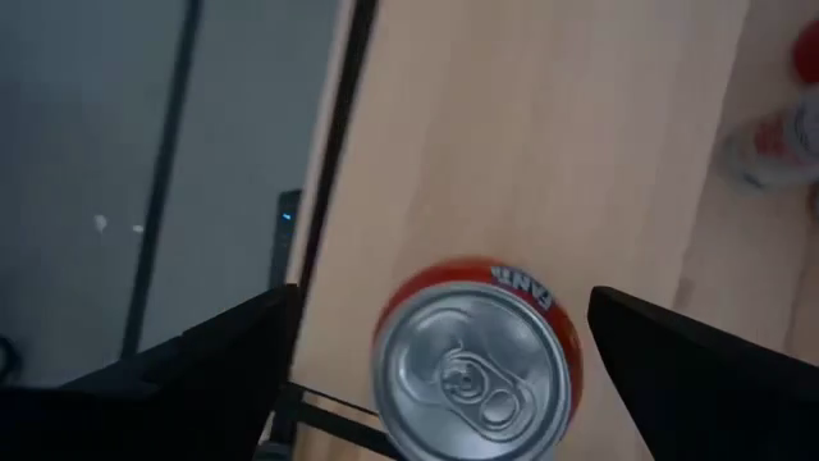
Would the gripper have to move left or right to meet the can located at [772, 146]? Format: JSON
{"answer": "right"}
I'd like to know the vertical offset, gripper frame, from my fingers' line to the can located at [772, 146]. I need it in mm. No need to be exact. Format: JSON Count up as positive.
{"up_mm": 18}
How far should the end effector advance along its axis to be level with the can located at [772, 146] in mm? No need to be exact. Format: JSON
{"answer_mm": 179}
